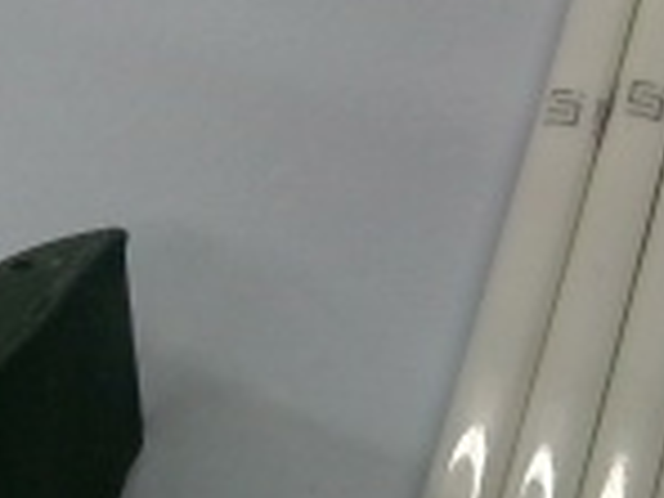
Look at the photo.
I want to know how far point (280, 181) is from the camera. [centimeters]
11.7 cm.
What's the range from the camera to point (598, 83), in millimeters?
111 mm.
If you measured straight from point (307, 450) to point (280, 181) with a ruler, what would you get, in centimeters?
3.2 cm.
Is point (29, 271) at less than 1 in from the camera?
No.
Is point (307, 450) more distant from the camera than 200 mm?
No.
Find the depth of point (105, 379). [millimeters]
84 mm.
